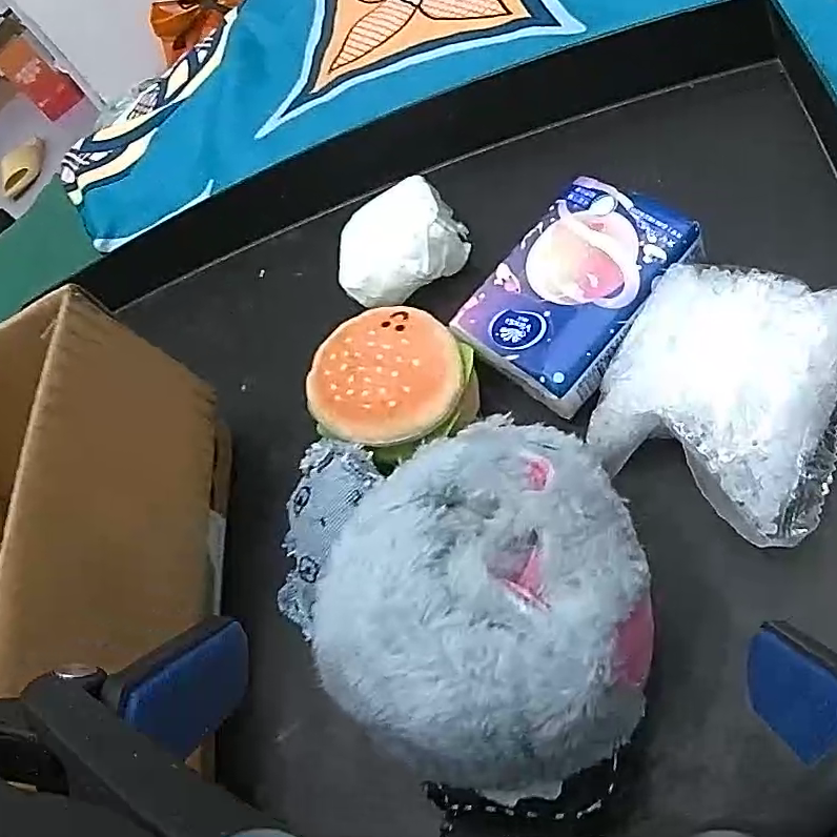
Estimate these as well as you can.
**Question:** If the two were slid sideways, each keeping its distance from the camera, until they overlapped in the picture, which of the grey furry plush located at (485, 594) or the purple tissue pack would be on top?
**Answer:** the grey furry plush

**Question:** If the image were flipped top to bottom before planning, on which side, right or left, would the purple tissue pack appear?
**Answer:** right

**Question:** Adding atmospheric haze in post, where far objects fade toward gray, which of the white wad or the grey furry plush located at (485, 594) would fade more toward gray?
**Answer:** the white wad

**Question:** If someone looked at this image through the back of the sheet, on which side of the purple tissue pack would they see the white wad, right or left?
**Answer:** right

**Question:** If you slide a card upward over the picture from the bottom, which of the grey furry plush located at (485, 594) or the white wad disappears sooner?
**Answer:** the grey furry plush

**Question:** With y measured upward from the image's bottom edge, is the y of the purple tissue pack less than the y of the grey furry plush located at (485, 594)?
**Answer:** no

